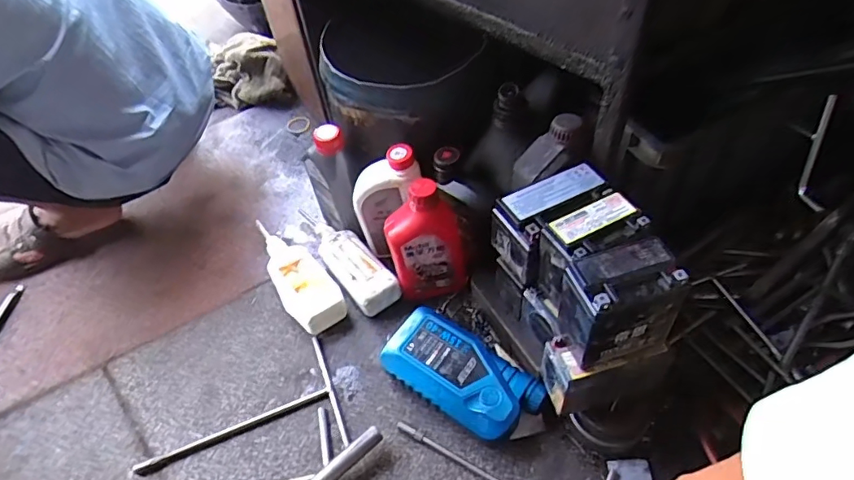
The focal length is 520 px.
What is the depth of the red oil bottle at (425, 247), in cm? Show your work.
Edges: (412, 182), (447, 294)
Actual size ≈ 18.2 cm
Apparent size = √((447 - 412)² + (294 - 182)²) = 117 px
Depth = focal length · actual size / apparent size = 520 · 18.2 / 117 = 80.9 cm
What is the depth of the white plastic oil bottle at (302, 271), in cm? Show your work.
Edges: (257, 220), (335, 324)
Actual size ≈ 22.9 cm
Apparent size = √((335 - 257)² + (324 - 220)²) = 130 px
Depth = focal length · actual size / apparent size = 520 · 22.9 / 130 = 91.6 cm
